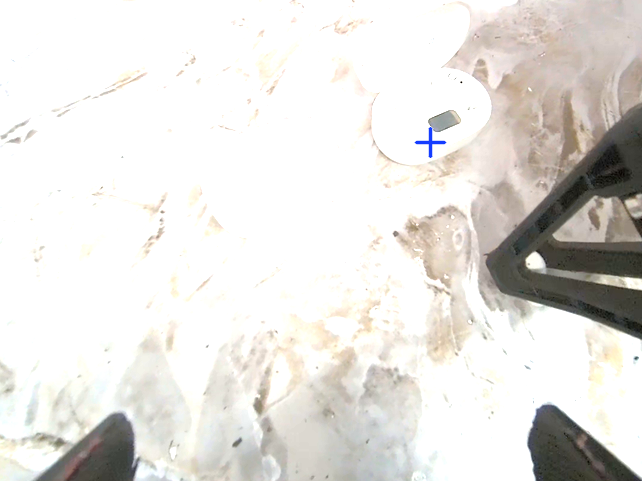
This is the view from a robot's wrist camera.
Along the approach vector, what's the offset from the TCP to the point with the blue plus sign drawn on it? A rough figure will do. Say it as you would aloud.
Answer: twelve centimetres
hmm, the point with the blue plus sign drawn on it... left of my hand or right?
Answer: right
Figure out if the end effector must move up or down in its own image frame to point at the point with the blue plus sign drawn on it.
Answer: up
